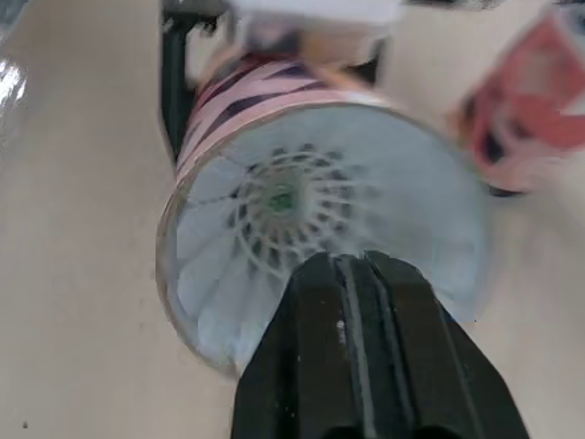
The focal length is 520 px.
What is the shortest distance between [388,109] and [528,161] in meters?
0.168

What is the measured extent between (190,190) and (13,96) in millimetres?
155

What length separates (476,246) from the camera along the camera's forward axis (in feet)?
0.399

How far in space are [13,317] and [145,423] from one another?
0.062m

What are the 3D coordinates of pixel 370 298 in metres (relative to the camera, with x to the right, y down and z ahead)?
(0.011, 0.011, 0.073)

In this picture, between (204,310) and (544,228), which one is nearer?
(204,310)

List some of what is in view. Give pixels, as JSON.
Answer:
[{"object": "white shuttlecock", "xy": [281, 200]}]

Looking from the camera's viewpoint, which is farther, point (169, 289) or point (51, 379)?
point (51, 379)

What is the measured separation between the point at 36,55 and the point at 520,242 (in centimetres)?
25.8

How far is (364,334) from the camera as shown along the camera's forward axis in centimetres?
6.6

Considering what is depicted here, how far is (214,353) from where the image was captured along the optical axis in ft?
0.389

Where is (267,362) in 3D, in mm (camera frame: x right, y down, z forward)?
(-3, 19, 68)

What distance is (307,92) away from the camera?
0.114 m

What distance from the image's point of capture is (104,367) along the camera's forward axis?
0.191 m

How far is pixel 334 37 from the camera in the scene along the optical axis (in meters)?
0.128

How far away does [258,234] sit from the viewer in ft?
0.443

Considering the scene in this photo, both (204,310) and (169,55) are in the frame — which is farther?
(169,55)

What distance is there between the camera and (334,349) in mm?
64
